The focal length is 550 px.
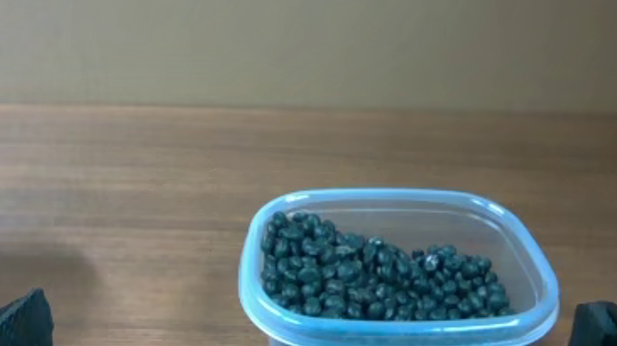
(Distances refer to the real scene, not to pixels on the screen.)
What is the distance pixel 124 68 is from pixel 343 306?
43.5cm

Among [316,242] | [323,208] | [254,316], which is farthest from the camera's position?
[323,208]

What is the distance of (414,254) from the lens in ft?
1.144

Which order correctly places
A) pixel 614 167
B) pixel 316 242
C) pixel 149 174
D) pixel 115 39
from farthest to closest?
pixel 115 39
pixel 614 167
pixel 149 174
pixel 316 242

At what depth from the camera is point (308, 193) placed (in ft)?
1.119

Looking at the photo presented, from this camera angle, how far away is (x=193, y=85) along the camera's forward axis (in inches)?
24.37

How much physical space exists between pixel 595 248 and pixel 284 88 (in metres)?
0.355

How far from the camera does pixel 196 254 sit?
406mm

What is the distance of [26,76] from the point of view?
0.610 metres

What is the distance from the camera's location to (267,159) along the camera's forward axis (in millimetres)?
526

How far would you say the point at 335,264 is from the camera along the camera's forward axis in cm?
30.7

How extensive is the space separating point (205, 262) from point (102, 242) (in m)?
0.082

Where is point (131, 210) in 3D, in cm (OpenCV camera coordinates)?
(-14.3, 2.9, 44.9)

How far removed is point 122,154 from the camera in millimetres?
528

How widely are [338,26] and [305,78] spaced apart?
2.80 inches

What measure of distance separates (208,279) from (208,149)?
18.6 centimetres

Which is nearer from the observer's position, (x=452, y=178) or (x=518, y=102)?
(x=452, y=178)

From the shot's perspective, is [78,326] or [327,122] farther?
[327,122]

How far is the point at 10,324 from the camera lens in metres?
0.086

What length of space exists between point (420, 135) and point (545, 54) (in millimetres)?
180

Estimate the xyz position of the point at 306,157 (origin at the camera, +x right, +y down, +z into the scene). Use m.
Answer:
(-0.001, -0.015, 0.532)

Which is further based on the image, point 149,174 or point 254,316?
point 149,174

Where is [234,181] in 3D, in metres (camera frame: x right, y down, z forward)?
(-0.066, 0.007, 0.492)
